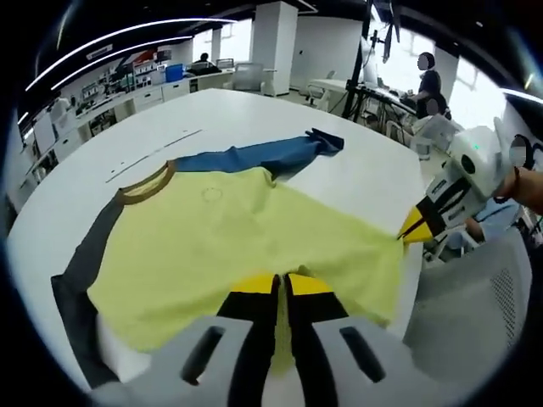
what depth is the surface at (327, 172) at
around 32.8 centimeters
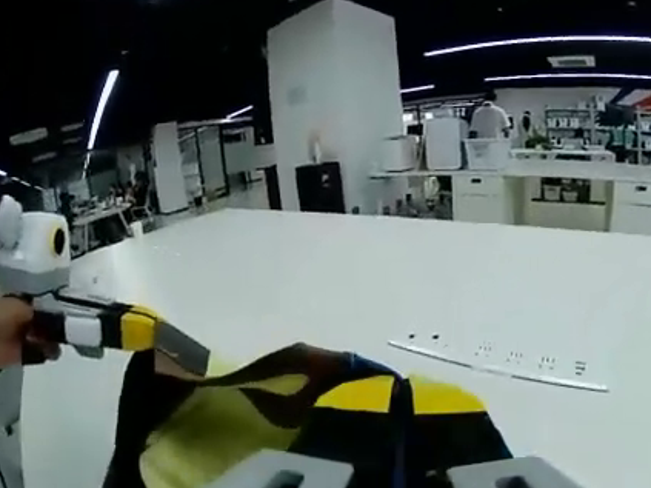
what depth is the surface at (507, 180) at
around 194.5 centimeters
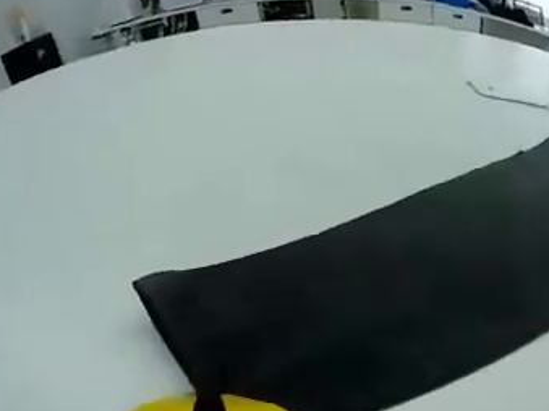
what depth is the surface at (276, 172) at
around 23.8 centimeters
